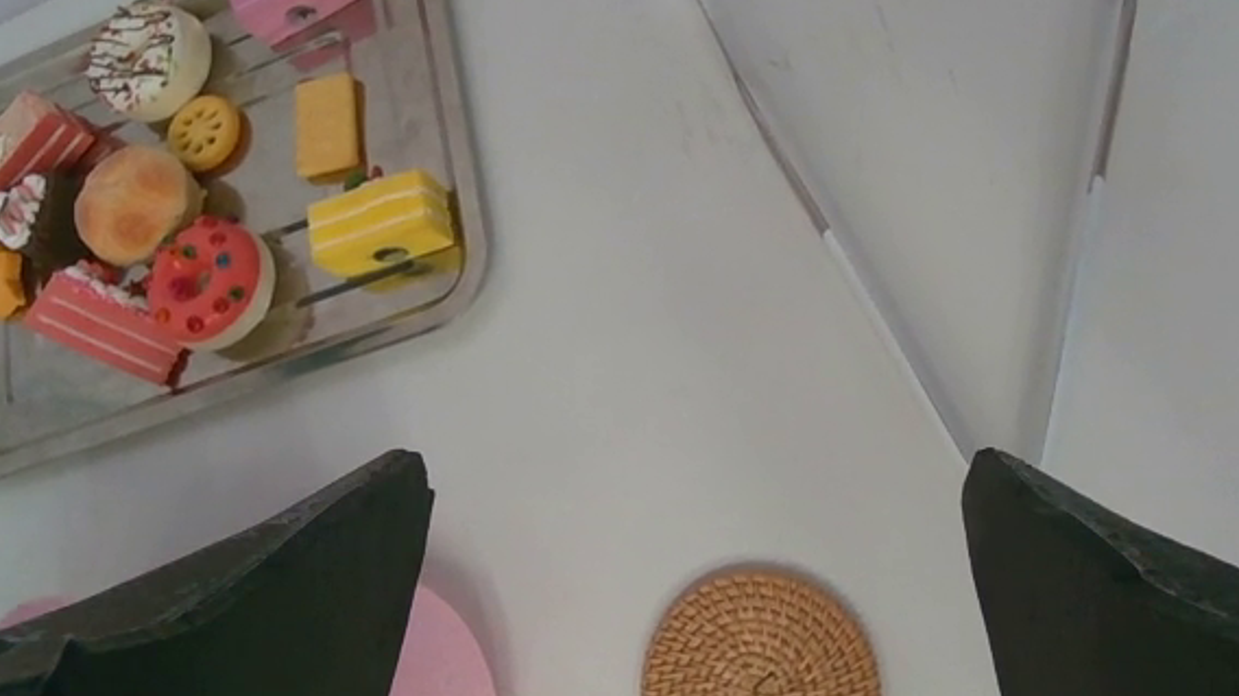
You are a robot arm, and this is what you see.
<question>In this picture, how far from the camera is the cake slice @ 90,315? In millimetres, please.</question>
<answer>485 mm</answer>
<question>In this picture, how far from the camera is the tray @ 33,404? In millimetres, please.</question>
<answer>523 mm</answer>
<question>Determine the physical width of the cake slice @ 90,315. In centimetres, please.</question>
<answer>3.7 cm</answer>
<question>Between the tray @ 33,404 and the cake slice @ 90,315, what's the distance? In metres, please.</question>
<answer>0.085 m</answer>
